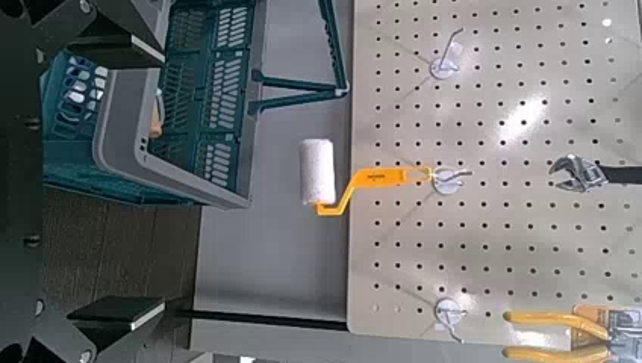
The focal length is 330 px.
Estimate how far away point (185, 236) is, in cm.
51.9
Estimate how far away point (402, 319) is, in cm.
44.0
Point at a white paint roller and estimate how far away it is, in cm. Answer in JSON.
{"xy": [315, 148], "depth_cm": 38.6}
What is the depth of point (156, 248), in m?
0.45
